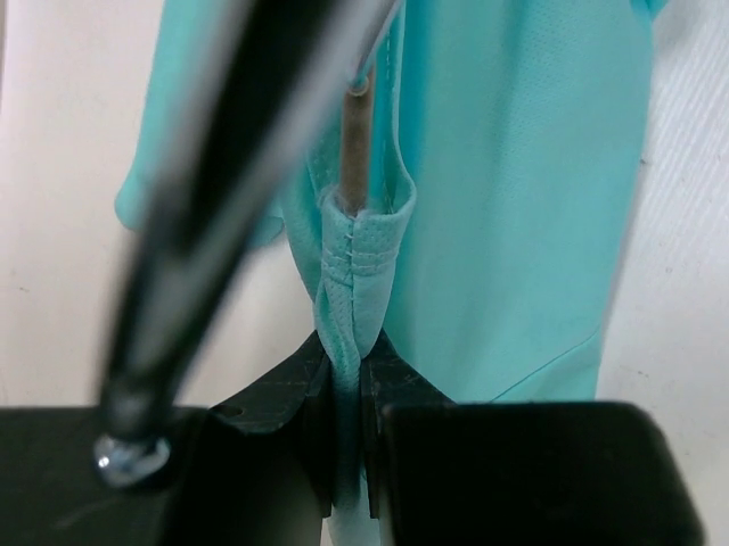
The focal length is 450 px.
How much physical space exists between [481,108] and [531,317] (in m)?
0.099

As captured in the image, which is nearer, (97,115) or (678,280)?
(678,280)

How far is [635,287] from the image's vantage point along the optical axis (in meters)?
0.208

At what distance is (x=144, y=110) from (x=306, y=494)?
0.323 meters

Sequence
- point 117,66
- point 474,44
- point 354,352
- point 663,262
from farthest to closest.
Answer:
point 117,66, point 663,262, point 474,44, point 354,352

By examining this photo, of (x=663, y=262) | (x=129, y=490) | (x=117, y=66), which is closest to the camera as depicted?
(x=129, y=490)

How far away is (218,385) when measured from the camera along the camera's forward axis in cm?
32.9

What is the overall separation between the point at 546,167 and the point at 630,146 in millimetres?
41

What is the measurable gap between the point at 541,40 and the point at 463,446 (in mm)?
195

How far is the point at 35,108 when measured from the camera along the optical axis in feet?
1.294

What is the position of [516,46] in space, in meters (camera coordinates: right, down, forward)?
(0.061, -0.096, 0.182)

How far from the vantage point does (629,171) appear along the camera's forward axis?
0.651 ft

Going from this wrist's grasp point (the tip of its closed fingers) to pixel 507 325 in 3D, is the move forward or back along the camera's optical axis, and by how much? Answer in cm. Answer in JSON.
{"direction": "forward", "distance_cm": 6.5}

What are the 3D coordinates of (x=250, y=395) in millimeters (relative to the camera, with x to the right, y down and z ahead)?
(-22, 22, 84)

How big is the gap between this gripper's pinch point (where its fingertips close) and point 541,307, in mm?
107

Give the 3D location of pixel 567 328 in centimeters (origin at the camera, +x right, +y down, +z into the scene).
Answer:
(9.5, 2.3, 21.2)

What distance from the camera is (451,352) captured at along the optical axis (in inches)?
8.45

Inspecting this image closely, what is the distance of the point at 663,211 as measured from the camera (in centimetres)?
20.0

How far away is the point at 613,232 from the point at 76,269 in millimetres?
414

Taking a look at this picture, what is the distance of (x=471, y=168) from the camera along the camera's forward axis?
196 mm

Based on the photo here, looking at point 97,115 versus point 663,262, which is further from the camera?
point 97,115

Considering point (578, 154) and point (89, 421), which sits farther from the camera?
point (578, 154)

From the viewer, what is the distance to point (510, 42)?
0.181 metres

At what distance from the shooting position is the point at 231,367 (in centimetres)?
32.1

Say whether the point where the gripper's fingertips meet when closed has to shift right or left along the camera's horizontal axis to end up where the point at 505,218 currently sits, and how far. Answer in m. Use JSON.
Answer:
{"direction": "right", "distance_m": 0.068}

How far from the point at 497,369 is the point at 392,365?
135 millimetres

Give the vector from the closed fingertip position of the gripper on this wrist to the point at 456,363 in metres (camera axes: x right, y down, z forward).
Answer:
(0.049, 0.025, 0.067)
